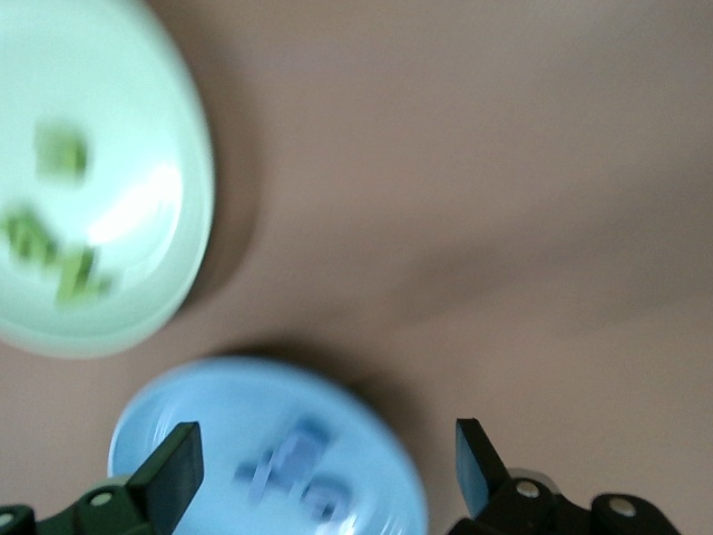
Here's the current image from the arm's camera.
- what is distance between point 217,280 and the green plate at 135,279
Measure in cm.
- 4.5 centimeters
- Can you estimate how far point 580,445 is from point 433,361 (cm)?
- 9.4 centimeters
- Guess how far the green plate at 135,279 is from the lens. Measure in cm.
- 24.1 centimeters
- Is point 611,87 or point 433,361 the nearer one?
- point 611,87
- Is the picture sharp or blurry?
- Blurry
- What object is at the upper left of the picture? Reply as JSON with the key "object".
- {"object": "pale green plate or shallow bowl"}
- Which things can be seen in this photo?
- A pale green dish with small green pieces, a blue dish with small bluish-purple pieces, and two dark gripper fingers are in view above a plain brownish surface.
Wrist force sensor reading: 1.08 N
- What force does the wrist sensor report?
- 1.08 N
